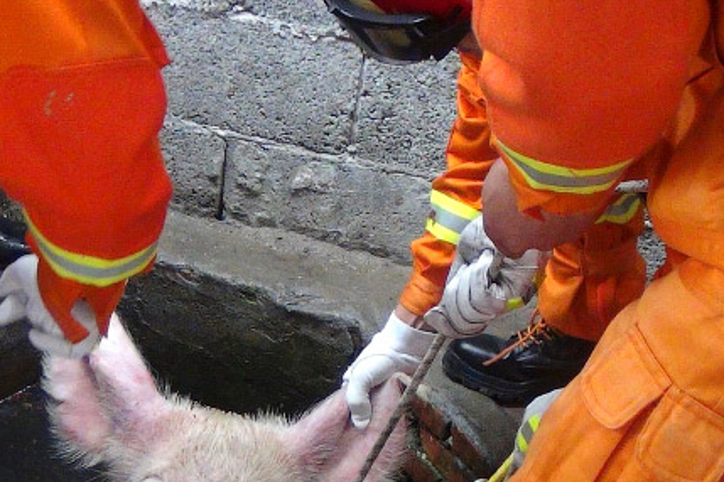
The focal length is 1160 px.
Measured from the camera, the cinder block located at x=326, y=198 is 197.7 centimeters away.
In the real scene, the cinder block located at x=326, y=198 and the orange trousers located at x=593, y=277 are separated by 65.3 centimeters, point to point.
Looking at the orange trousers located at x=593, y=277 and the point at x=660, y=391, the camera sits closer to the point at x=660, y=391.
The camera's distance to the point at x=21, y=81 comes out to 81.3 centimeters.
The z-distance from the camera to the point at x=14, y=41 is 80.3 centimeters.
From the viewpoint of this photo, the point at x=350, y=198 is 195.5 centimeters away.
